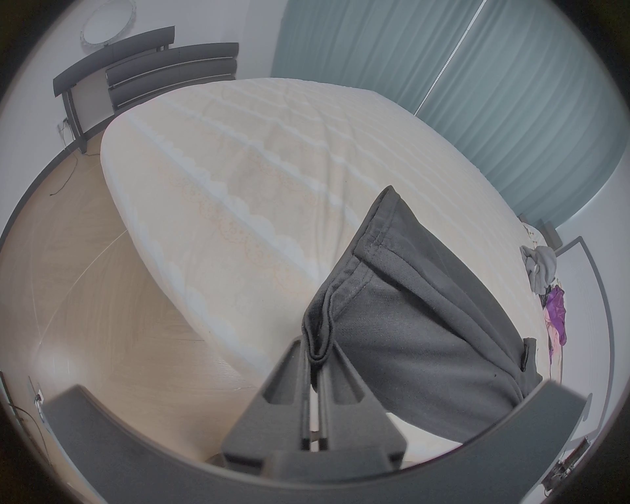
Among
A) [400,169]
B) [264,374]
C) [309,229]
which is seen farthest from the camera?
[400,169]

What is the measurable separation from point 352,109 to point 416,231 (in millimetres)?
407

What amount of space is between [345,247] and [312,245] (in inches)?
1.17

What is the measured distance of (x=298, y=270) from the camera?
0.405ft

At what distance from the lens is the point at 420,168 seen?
0.299m

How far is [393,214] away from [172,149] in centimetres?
27.5

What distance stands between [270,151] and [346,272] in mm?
163

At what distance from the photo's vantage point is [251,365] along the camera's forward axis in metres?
0.097

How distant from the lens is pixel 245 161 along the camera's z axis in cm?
16.1

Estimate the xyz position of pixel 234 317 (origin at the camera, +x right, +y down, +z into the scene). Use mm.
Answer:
(-53, 43, 102)

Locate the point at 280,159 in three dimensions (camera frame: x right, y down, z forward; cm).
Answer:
(-3.8, -10.5, 17.8)

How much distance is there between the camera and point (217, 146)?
16.1 centimetres

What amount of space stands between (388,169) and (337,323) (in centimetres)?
24.7

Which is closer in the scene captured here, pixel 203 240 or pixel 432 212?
pixel 203 240

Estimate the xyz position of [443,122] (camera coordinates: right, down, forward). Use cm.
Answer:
(101.3, -101.7, 91.8)

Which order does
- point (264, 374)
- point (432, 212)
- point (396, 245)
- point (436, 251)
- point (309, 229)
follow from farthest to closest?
point (432, 212), point (436, 251), point (396, 245), point (309, 229), point (264, 374)

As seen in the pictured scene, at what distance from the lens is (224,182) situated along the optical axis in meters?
0.141

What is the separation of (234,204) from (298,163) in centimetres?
9.4

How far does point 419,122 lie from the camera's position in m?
0.683

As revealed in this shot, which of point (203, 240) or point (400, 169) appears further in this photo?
point (400, 169)

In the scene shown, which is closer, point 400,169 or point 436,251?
point 436,251

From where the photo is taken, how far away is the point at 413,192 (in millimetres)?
236

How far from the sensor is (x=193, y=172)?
0.444ft
